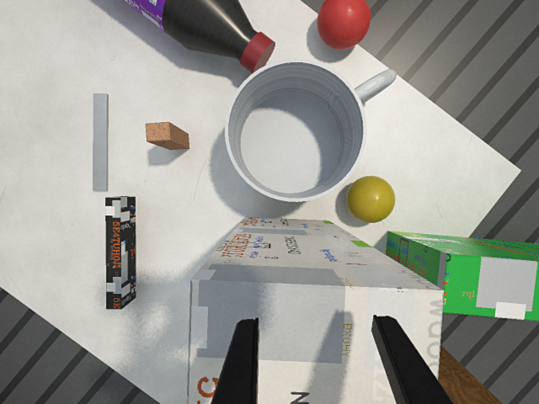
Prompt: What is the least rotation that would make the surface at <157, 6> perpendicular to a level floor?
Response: 43°.

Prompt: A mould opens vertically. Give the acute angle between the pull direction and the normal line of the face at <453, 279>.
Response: 0°.

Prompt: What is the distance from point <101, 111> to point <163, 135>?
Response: 10 cm.

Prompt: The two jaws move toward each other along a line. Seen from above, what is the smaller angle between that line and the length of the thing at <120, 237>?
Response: 88°.

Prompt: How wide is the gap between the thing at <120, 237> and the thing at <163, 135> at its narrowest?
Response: 5 cm.

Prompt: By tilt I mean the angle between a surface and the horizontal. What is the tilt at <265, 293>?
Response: 0°.

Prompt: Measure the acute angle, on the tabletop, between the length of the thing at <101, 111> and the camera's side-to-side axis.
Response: 88°.

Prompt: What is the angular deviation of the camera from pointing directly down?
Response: 3°.

